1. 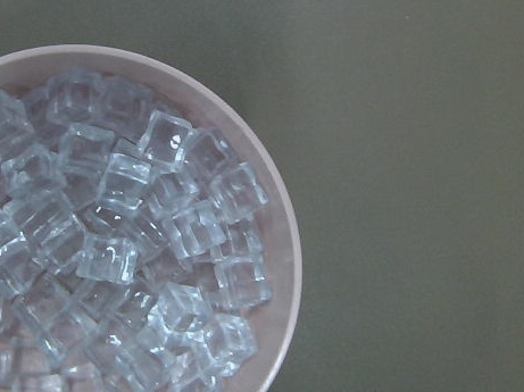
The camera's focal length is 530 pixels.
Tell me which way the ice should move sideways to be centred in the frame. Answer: Right.
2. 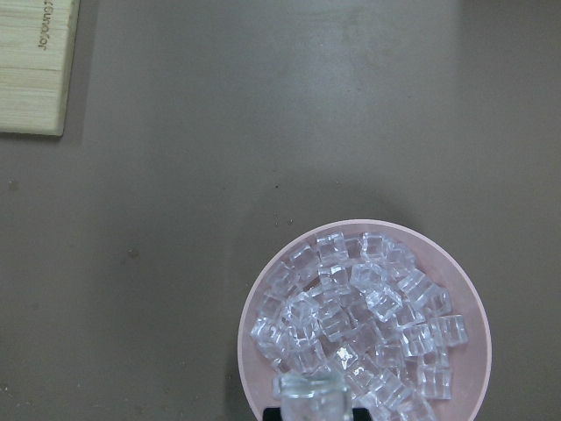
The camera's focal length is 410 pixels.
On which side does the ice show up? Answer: Right.
